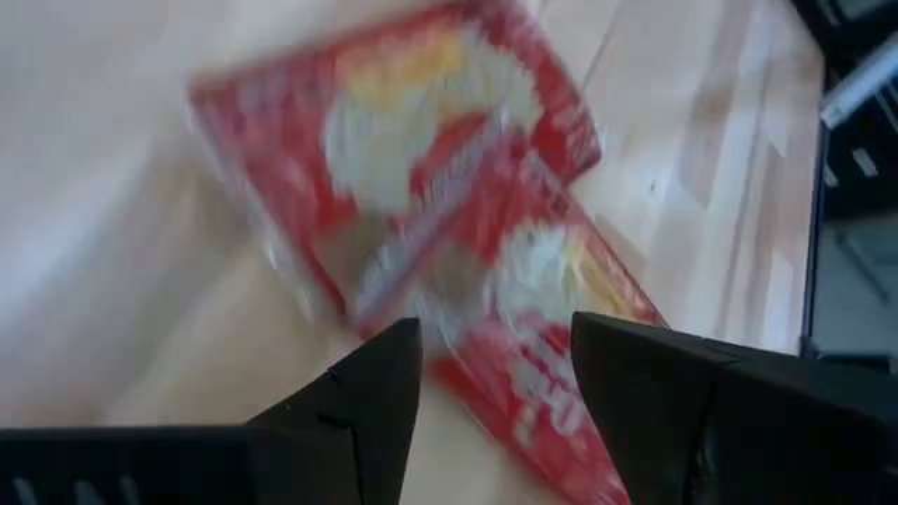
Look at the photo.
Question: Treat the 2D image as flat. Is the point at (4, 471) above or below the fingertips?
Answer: below

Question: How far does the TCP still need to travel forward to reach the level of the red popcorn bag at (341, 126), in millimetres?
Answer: 78 millimetres

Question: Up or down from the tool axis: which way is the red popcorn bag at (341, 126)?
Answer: up

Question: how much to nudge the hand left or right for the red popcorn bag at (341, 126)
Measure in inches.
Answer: left by 2.0 inches

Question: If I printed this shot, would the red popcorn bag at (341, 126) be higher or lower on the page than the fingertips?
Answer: higher

